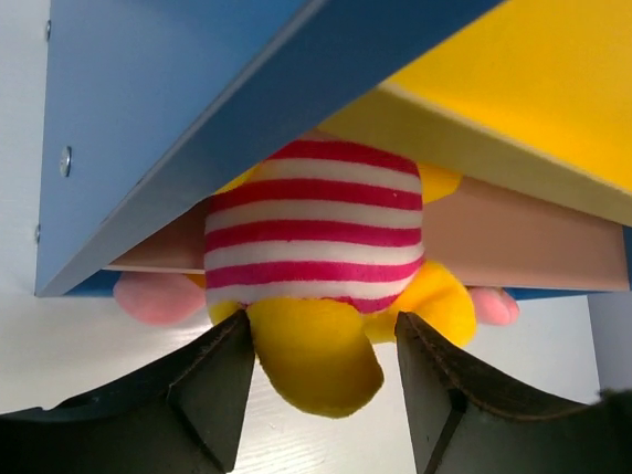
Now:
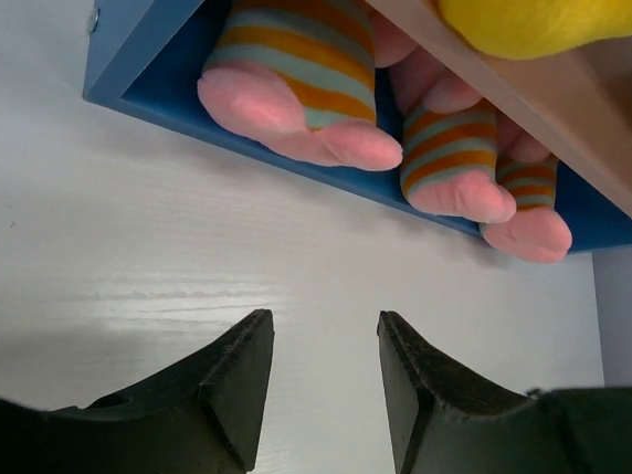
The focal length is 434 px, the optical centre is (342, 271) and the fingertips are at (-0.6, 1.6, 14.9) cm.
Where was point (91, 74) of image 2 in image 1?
[42, 279]
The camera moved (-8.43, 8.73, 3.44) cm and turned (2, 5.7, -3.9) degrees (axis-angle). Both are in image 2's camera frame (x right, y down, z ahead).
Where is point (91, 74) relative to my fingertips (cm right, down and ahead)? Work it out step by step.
In image 1: (42, 279)
Lens distortion: small
Without the rotation = (42, 279) rotated by (-2, -5.7, 3.9) degrees = (-27, 272)
Parallax in y = 272 - 74 = 198 px
Pixels from centre = 272 - 271 = 1 px
Depth = (focal length * move down - pixels from centre * move ahead) / parallax = (434 * 8.73 - 1 * 3.44) / 198 = (3788.82 - 3.44) / 198 = 3785.38 / 198 = 19.1 cm
Right of the camera: about -11.2 cm
Down from the camera: about -8.8 cm
Offset = (right, down, depth) - fingertips = (-11.2, -8.8, 19.1) - (-0.6, 1.6, 14.9) = (-10.6, -10.4, 4.2) cm
Would closing now pinch that exact spot? no
